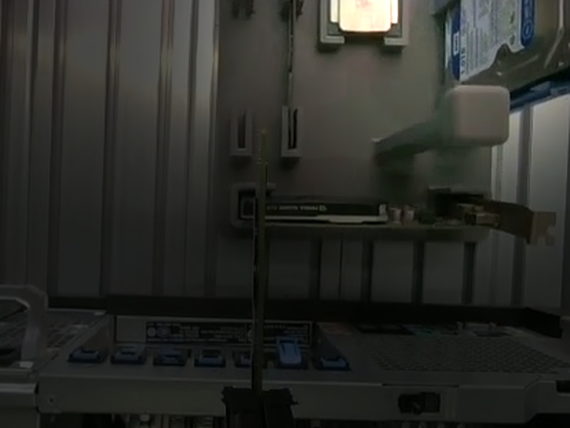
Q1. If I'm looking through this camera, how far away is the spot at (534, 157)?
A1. The spot at (534, 157) has a depth from the camera of 17.4 inches.

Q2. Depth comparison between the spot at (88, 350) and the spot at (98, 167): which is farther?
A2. Between the spot at (88, 350) and the spot at (98, 167), the object deeper in the scene is the spot at (98, 167).

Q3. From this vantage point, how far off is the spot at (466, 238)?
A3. The depth of the spot at (466, 238) is 16.9 inches.

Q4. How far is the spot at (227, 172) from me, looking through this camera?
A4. Judging by eye, the spot at (227, 172) is 15.9 inches from the camera.

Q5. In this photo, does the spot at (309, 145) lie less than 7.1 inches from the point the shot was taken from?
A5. no

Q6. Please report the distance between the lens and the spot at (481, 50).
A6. Judging by eye, the spot at (481, 50) is 14.2 inches from the camera.

